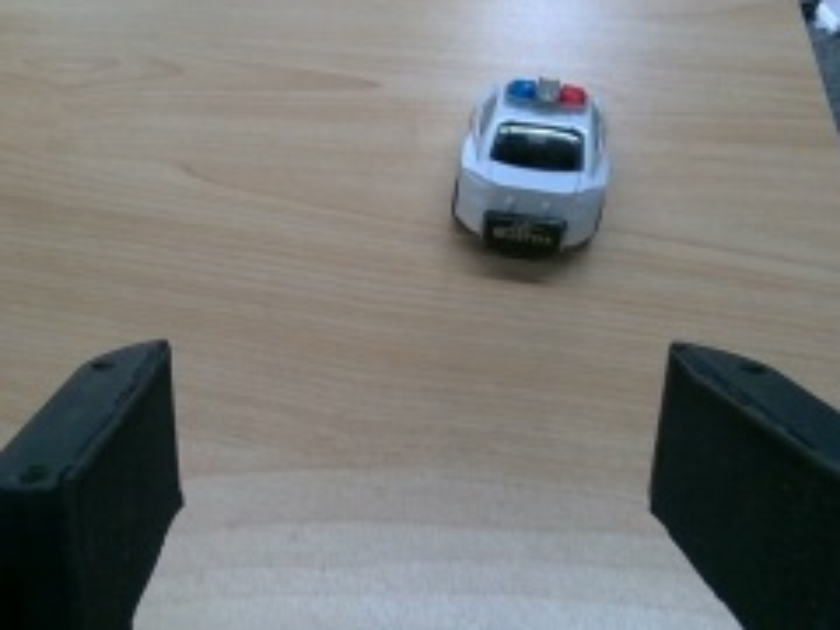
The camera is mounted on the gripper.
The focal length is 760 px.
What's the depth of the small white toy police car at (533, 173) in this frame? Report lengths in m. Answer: 0.198 m
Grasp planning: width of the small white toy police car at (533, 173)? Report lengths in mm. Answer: 39 mm
